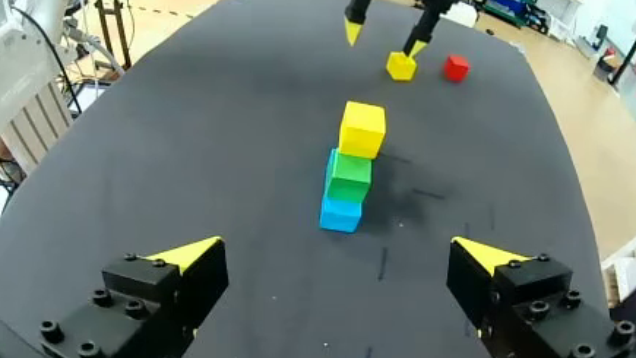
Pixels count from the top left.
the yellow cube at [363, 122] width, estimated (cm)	3.2
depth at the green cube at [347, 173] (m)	0.233
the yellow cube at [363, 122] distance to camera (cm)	23.1
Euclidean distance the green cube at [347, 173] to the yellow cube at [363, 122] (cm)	4.0
